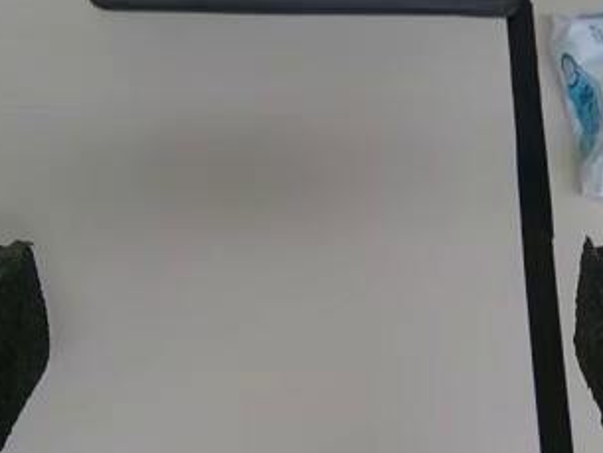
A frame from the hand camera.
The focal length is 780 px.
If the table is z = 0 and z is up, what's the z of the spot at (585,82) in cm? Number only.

3.3

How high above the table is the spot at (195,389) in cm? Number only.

0.0

